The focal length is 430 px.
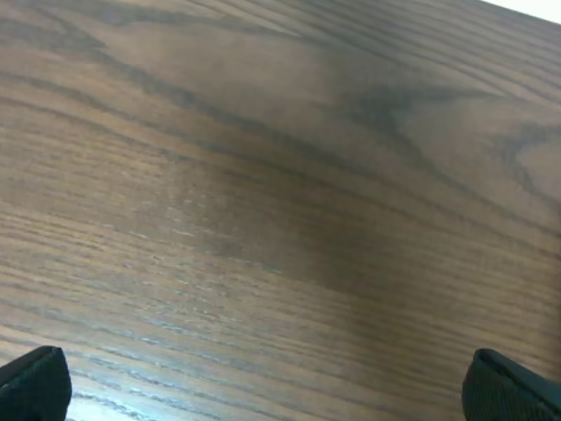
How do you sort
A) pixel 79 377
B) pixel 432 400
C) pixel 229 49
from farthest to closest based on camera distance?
pixel 229 49 → pixel 432 400 → pixel 79 377

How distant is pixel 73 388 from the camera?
0.711 ft

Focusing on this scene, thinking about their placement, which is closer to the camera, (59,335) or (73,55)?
(59,335)

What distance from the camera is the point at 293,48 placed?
0.27m

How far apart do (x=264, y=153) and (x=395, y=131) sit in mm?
83

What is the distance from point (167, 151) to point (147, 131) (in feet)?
0.05

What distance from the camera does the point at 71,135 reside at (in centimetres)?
24.0

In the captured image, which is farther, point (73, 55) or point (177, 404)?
point (73, 55)

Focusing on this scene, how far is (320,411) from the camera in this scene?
23.3cm

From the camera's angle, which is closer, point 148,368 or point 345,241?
point 148,368

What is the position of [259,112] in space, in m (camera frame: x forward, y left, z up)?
(0.259, 0.013, 0.058)

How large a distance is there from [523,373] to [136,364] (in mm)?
194

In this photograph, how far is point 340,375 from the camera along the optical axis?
9.37 inches

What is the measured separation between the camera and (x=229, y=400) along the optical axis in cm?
22.7

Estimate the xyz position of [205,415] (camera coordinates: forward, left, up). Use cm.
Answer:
(22.4, 3.9, -10.8)

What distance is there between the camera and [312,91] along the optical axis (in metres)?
0.27

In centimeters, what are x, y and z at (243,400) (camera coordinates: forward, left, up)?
(22.8, 2.0, -10.1)

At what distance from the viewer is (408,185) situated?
264mm

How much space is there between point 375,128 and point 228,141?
0.09m

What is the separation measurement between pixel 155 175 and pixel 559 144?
255 millimetres

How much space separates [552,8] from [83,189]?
0.33m

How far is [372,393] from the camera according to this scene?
0.24 meters

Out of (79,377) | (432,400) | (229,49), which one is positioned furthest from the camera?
(229,49)
